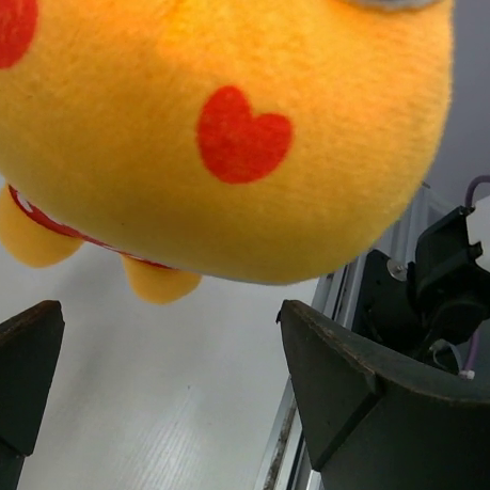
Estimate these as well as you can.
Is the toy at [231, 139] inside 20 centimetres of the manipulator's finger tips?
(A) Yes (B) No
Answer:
A
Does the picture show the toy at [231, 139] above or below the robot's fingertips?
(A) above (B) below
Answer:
A
